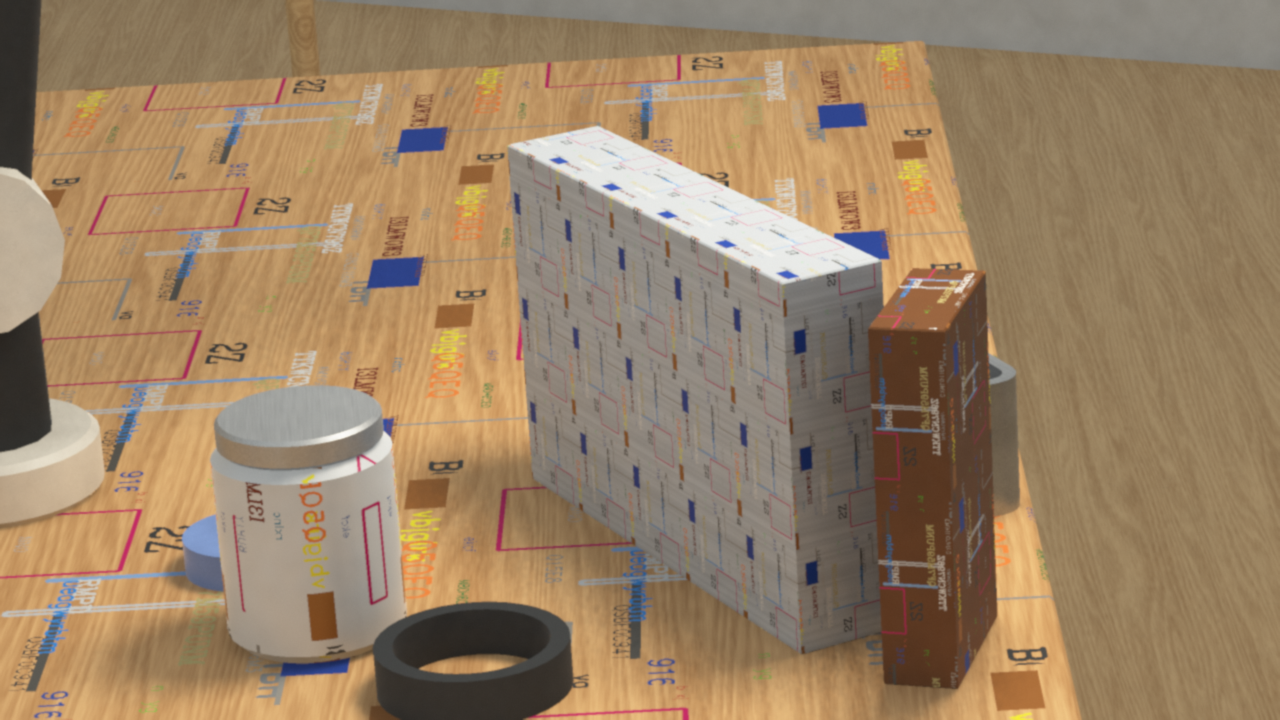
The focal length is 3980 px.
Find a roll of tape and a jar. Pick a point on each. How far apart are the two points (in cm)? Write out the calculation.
Roll of tape: pixel (467, 638), depth ≈ 194.3 cm
Jar: pixel (307, 523), depth ≈ 191.8 cm
Gap across the image ≈ 9.5 cm
Depth gap = 194.3 - 191.8 = 2.5 cm
Distance = √(gap across the image² + depth gap²) = √(9.5² + 2.5²) = 9.8 cm
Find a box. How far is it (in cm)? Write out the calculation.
Position in the image: (701, 380)
Edges: (691, 170), (724, 603)
Span in pixels = √((724 - 691)² + (603 - 170)²) = 434 px
Real span ≈ 22.1 cm
Distance = focal length · real span / span in pixels = 3980 · 22.1 / 434 = 202.7 cm
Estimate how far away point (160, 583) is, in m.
2.06
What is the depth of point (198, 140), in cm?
283.0
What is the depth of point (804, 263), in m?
1.88
